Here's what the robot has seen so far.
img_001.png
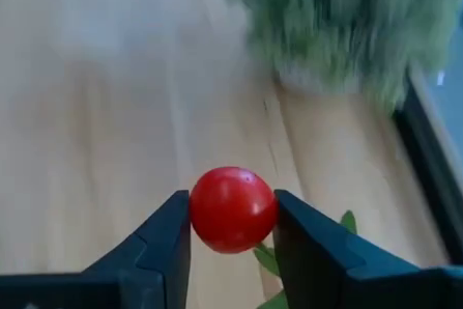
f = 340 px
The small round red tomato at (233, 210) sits 0.091m from the camera.
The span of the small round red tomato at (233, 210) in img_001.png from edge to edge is 0.025m.
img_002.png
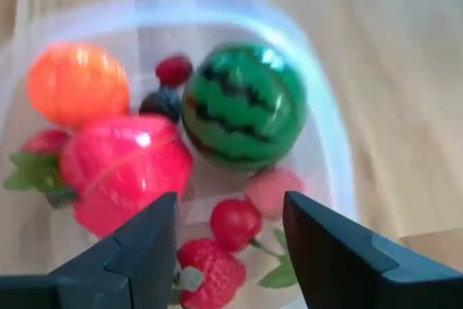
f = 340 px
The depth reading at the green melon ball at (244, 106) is 0.139m.
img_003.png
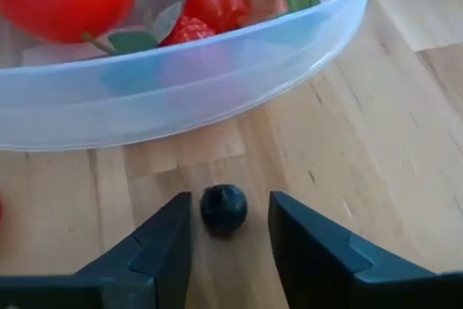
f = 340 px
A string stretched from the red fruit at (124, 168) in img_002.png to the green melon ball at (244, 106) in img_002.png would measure 0.055m.
